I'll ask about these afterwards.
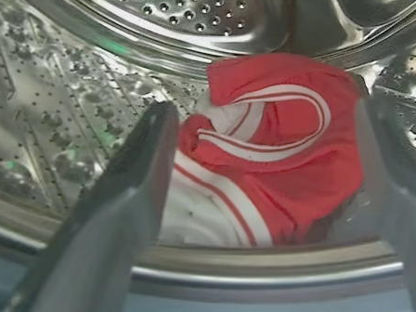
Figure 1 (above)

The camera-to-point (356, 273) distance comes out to 7.7 in.
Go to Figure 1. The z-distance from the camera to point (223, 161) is 11.5 in.
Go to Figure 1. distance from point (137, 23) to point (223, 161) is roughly 8.8 in
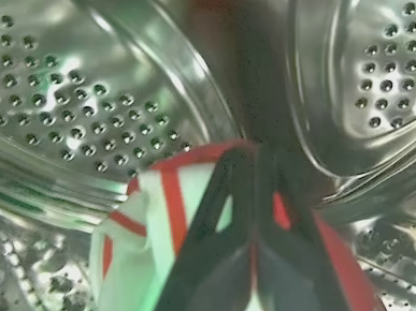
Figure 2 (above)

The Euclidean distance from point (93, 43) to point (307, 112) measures 6.5 in.
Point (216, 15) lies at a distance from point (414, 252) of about 9.0 in.
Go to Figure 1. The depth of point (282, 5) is 17.3 in.
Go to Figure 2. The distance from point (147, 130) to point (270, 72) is 4.0 in.
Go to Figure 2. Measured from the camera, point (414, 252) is 15.3 in away.
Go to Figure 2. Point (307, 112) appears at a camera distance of 15.9 in.
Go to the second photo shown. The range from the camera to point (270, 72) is 15.1 in.
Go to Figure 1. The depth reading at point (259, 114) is 13.2 in.
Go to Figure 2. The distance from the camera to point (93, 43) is 14.6 in.
